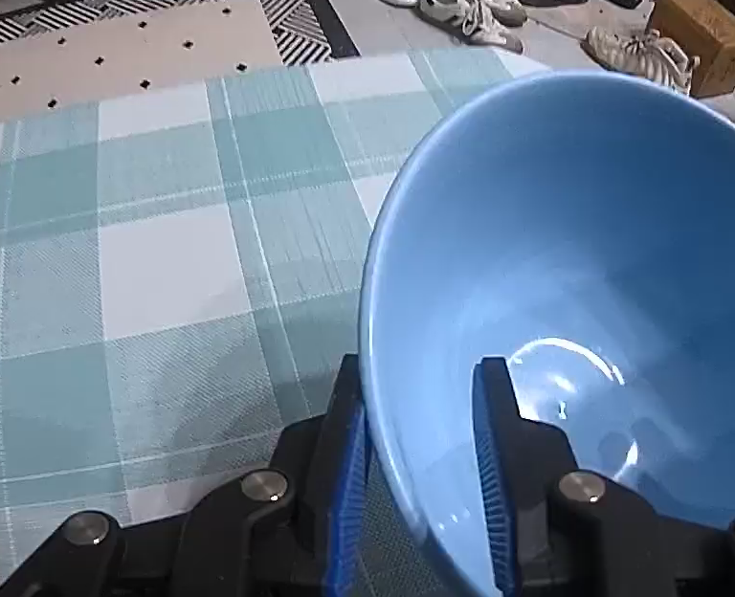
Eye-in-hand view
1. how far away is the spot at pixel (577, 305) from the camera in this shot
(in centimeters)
21.3
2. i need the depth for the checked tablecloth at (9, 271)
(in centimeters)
31.3
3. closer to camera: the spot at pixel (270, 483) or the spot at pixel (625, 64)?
spot at pixel (270, 483)
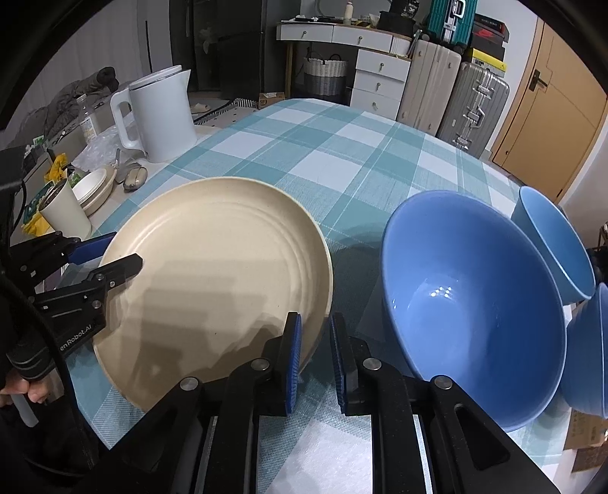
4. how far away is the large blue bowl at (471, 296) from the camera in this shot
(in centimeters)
19.5
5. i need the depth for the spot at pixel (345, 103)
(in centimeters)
167.9
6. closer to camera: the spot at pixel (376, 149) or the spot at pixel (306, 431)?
spot at pixel (306, 431)
